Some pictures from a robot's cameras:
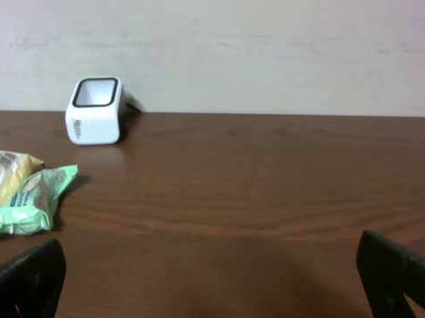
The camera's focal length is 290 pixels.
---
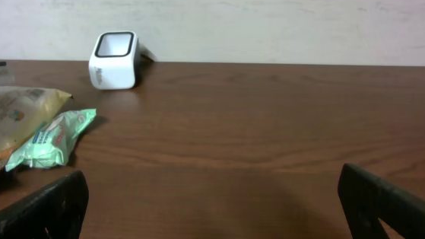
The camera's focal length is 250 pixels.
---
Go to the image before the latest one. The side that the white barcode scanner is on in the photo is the left.
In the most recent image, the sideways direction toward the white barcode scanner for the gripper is left.
